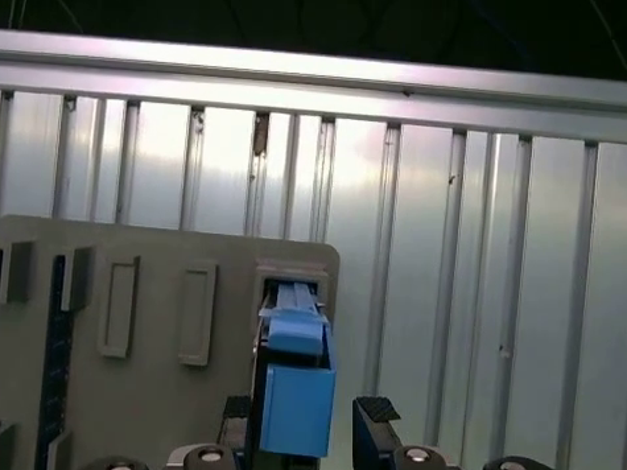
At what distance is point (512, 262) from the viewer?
32.9 cm

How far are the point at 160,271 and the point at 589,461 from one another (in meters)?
0.282

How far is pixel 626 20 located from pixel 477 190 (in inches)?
44.42

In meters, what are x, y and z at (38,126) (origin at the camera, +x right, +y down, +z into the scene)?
(-0.170, -0.067, 0.308)

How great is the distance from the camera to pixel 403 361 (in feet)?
1.062

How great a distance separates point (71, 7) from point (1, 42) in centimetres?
97.6

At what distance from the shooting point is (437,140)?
1.058 ft

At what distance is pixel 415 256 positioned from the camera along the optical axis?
12.73 inches

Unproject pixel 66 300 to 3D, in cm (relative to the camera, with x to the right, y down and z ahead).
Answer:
(-13.7, 3.6, 28.0)

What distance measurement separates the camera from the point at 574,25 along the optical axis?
3.851ft

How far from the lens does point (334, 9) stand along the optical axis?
3.762 feet

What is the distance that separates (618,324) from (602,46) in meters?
1.067

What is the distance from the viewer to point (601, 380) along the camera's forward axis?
33.1cm

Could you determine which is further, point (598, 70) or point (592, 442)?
point (598, 70)

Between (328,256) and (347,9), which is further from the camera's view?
(347,9)

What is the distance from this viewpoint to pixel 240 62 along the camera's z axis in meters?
0.312

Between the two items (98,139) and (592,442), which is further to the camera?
(592,442)
